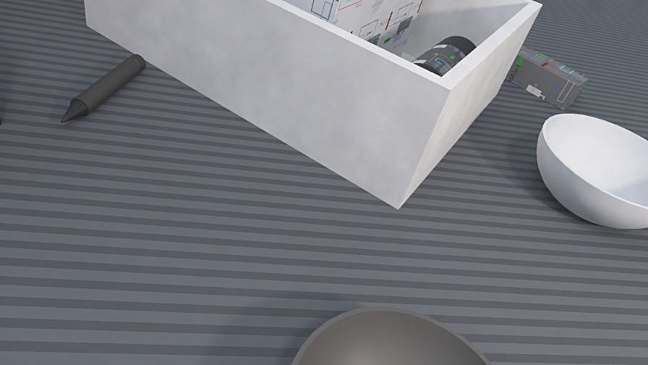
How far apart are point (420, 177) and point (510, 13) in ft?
0.88

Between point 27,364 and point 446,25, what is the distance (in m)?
0.56

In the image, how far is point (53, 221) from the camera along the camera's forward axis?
33.5 centimetres

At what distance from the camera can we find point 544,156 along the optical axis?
0.45m

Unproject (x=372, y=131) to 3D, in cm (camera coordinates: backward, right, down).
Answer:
(-39.9, 4.0, -4.2)

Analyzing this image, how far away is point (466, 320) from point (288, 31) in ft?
0.86

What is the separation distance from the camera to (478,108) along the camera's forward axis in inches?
21.36

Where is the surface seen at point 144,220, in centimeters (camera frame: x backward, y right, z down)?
(-35.3, -13.0, 2.7)

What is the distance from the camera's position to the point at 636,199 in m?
0.49

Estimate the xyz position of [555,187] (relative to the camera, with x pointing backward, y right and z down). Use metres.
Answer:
(-0.452, 0.214, 0.005)

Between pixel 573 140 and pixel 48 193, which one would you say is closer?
pixel 48 193

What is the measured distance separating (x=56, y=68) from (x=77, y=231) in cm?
21.6

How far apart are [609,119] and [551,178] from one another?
0.28m

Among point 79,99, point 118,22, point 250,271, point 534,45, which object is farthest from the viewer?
point 534,45

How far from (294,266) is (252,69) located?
189mm

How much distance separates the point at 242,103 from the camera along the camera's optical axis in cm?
46.6

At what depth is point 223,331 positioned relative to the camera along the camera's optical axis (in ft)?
0.99

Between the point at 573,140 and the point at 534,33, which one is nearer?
the point at 573,140

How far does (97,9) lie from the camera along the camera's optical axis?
51.7 centimetres

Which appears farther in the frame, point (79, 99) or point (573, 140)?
point (573, 140)

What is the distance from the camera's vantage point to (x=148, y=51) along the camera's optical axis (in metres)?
0.51

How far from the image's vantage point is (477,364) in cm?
28.5

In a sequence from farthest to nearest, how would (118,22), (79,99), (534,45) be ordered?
(534,45) → (118,22) → (79,99)
